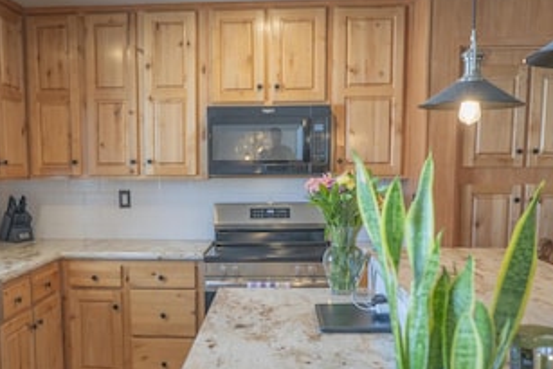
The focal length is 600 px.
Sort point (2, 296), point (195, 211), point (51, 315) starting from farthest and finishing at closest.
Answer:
point (195, 211), point (51, 315), point (2, 296)

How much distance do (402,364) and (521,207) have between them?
2.82m

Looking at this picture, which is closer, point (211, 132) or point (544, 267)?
point (544, 267)

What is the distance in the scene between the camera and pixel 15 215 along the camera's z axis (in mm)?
3830

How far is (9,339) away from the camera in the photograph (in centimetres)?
274

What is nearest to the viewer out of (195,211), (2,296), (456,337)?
(456,337)

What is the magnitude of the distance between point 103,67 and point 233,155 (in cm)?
98

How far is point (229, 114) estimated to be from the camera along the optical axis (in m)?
3.70

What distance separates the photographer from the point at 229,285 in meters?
3.44

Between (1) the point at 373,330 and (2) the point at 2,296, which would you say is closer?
(1) the point at 373,330

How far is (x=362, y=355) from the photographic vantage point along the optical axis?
1605mm

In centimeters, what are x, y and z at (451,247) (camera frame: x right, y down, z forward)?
(96, 36, 347)

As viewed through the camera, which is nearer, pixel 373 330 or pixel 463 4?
pixel 373 330

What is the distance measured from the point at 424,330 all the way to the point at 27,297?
8.25 ft

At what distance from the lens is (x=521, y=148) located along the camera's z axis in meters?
3.54

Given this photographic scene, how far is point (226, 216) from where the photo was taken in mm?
3957

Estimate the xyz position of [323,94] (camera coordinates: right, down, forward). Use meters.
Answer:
(0.27, -0.53, 3.76)

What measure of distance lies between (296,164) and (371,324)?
197 centimetres

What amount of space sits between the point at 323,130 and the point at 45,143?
68.6 inches

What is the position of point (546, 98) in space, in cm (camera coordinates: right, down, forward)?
(146, -46, 354)

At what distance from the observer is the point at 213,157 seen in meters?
3.73

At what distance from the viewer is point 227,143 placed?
3.73m

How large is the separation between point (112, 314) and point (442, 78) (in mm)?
2303
